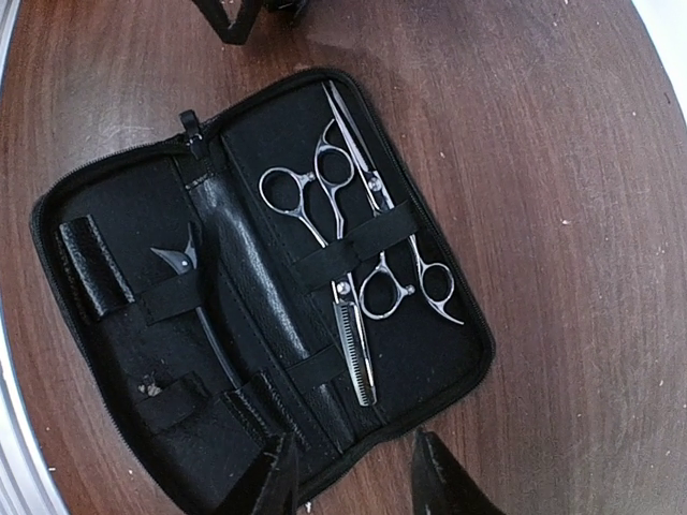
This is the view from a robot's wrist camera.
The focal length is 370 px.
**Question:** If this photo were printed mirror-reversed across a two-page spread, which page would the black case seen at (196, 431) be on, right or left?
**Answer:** right

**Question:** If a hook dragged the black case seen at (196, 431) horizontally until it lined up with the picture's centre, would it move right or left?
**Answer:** right

